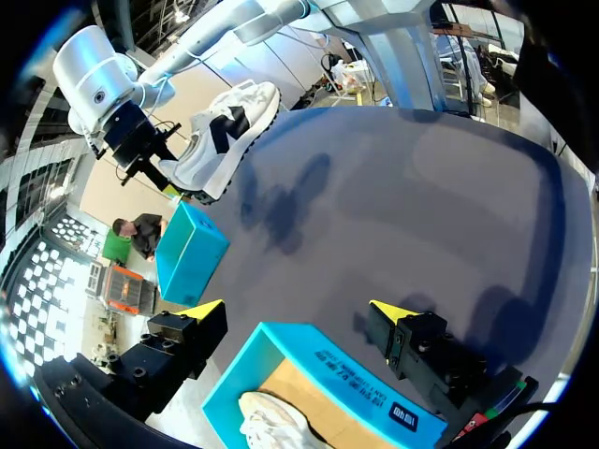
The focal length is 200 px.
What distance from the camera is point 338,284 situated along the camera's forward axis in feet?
1.245

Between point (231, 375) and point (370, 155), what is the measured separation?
581mm

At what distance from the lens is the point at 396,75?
0.556 metres

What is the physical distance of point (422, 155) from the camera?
37.3cm

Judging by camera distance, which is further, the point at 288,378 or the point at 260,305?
the point at 260,305

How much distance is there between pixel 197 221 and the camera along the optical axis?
649 mm

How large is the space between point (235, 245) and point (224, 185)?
354mm

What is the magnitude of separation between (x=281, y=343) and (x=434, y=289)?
26.3 centimetres

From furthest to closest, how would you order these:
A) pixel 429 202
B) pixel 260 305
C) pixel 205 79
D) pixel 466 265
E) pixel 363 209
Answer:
pixel 205 79 → pixel 260 305 → pixel 363 209 → pixel 429 202 → pixel 466 265

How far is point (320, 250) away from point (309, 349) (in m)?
0.225

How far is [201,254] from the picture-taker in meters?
0.595

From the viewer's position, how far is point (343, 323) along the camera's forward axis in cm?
33.9

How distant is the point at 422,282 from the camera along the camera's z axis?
0.937ft

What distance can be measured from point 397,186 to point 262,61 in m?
2.503

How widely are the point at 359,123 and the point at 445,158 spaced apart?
11.76 inches

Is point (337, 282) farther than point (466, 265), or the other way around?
point (337, 282)

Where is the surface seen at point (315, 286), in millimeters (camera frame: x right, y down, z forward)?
(38, 122, 406)

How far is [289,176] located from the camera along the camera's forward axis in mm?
615

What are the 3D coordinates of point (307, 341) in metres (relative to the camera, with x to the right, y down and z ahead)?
(0.016, 0.185, 0.287)

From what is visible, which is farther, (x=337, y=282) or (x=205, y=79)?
(x=205, y=79)

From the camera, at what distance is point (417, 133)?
40.0 cm

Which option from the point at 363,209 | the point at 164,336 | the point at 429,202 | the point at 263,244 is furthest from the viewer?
the point at 263,244

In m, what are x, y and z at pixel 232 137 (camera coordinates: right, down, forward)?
(-0.110, -0.156, 0.297)
